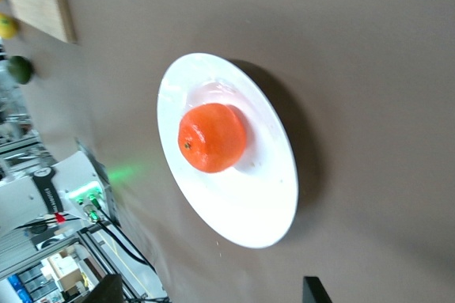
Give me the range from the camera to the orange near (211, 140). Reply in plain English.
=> 293 mm or so.
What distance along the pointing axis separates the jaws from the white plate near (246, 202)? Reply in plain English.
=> Still 192 mm.
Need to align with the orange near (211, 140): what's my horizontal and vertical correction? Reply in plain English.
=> About 11 mm left and 74 mm up.
